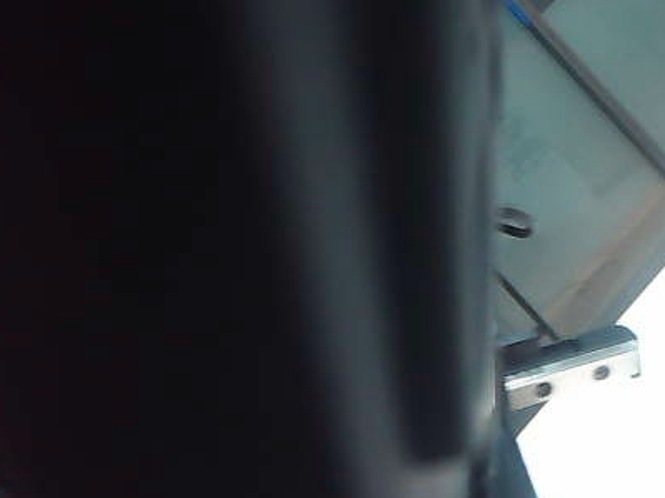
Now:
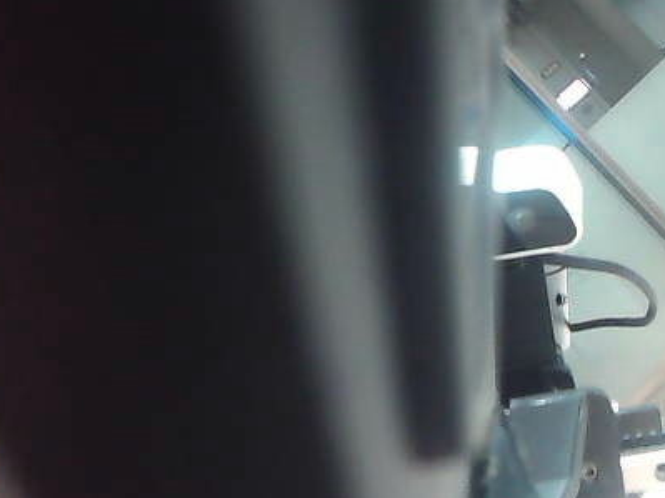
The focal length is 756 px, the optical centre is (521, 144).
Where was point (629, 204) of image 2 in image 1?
[581, 88]
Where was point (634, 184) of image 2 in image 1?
[587, 69]
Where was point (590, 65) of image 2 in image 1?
out of view
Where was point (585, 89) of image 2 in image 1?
out of view
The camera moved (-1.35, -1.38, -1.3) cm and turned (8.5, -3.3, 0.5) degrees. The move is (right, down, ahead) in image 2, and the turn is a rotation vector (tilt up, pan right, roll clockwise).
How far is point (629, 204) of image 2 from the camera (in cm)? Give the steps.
Match in image 1: (581, 88)
Lens distortion: small
Corrected for the turn = (581, 88) rotated by (-8.5, 3.3, -0.5) degrees = (625, 200)
Disparity in x = 625 − 629 = -4 px, too small to triangulate
Estimated depth ≈ 313.0 cm
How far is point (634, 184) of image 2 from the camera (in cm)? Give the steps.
Match in image 1: (587, 69)
Lens distortion: small
Corrected for the turn = (587, 69) rotated by (-8.5, 3.3, -0.5) degrees = (631, 181)
Disparity in x = 631 − 634 = -3 px, too small to triangulate
Estimated depth ≈ 313.0 cm
